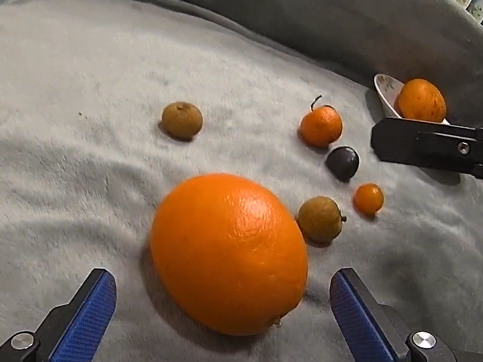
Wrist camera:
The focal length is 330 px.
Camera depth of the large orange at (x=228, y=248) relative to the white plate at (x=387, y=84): closer.
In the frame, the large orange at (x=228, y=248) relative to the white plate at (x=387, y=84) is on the left.
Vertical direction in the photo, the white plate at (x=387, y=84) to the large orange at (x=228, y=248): down.
